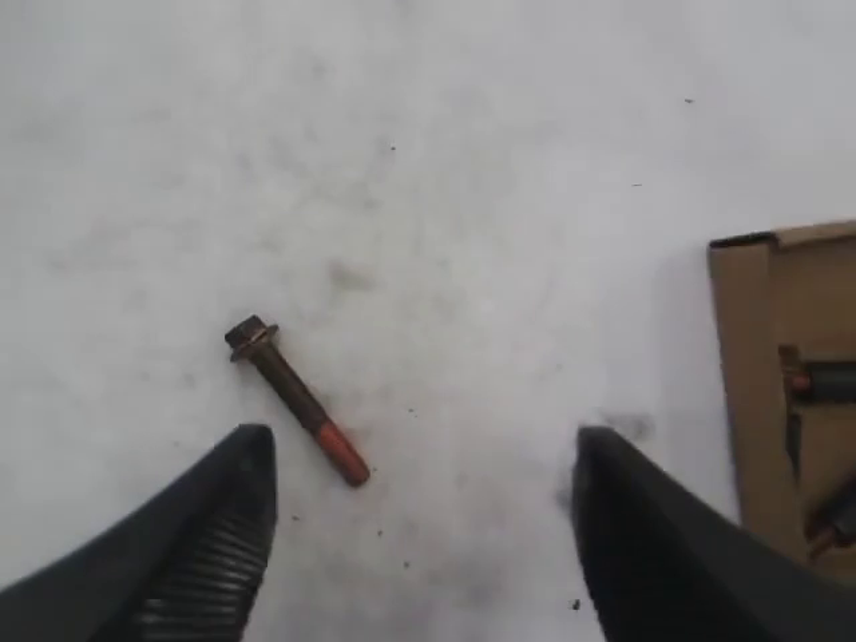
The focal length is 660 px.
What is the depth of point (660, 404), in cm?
28.2
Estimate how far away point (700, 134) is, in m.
0.290
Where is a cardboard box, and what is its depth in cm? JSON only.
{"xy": [789, 388], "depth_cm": 28.3}
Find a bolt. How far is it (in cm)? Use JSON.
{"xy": [297, 397], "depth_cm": 24.2}
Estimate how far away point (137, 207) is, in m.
0.244
